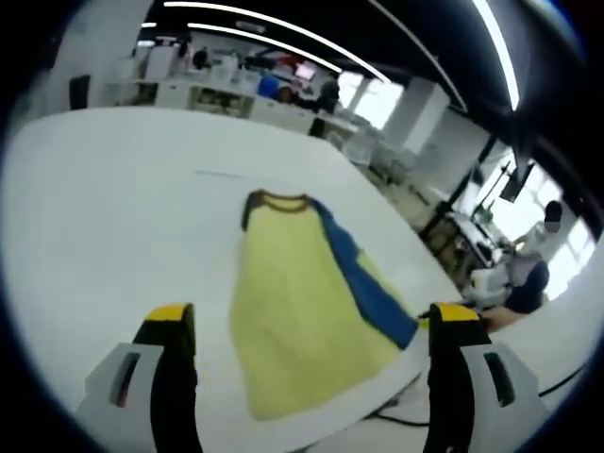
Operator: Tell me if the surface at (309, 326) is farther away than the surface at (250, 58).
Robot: no
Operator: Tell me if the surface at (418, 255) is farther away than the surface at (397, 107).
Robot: no
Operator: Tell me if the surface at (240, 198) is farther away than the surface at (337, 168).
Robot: no
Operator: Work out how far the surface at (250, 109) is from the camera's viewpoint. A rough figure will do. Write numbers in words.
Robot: one hundred ninety-nine centimetres
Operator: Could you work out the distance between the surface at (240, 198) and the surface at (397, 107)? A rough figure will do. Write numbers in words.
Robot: four hundred fifty-nine centimetres
